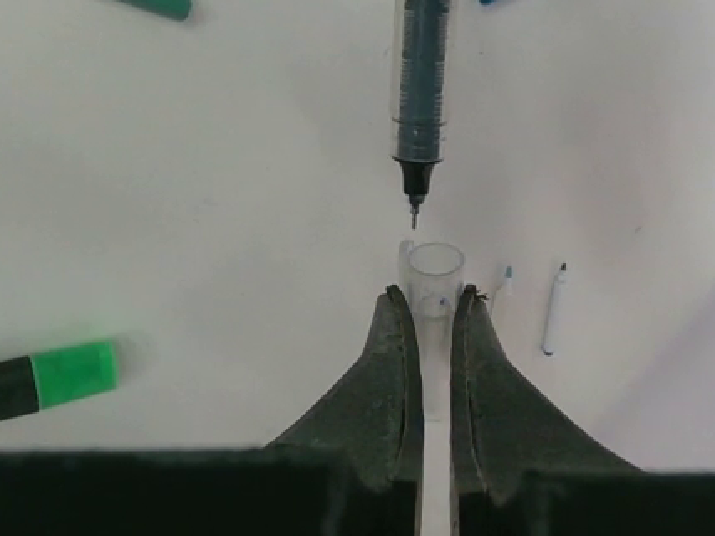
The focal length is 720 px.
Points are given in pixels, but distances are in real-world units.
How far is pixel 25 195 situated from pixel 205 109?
7.6 centimetres

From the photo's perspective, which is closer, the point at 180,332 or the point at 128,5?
the point at 128,5

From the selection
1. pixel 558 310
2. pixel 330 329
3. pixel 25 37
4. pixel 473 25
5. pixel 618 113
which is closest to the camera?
pixel 25 37

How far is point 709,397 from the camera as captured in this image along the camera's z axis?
655 millimetres

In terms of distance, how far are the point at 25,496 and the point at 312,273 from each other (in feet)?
1.17

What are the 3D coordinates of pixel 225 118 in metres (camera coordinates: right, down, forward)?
(-0.056, -0.065, 0.319)

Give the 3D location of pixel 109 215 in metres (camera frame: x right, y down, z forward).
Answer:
(-0.102, -0.022, 0.314)

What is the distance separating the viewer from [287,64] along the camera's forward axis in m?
0.32

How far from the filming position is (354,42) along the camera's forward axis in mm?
333

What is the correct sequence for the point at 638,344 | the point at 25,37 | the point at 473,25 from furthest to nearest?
the point at 638,344
the point at 473,25
the point at 25,37

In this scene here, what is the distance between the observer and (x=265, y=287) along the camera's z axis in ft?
1.24

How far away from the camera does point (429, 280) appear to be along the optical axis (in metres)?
0.14

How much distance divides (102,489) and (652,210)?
573 mm

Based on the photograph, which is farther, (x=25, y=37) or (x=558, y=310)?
(x=558, y=310)

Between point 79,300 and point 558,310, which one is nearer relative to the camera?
point 79,300

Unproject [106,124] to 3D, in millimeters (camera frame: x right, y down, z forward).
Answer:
(-97, -56, 294)

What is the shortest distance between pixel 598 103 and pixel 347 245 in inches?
7.63

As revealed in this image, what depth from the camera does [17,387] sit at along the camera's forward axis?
1.038 feet

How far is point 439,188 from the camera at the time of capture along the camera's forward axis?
16.17 inches

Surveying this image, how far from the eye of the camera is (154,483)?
0.04 m

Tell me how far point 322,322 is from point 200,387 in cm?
7.3

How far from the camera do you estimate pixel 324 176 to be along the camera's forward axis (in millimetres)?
363

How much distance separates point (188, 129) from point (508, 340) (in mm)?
305
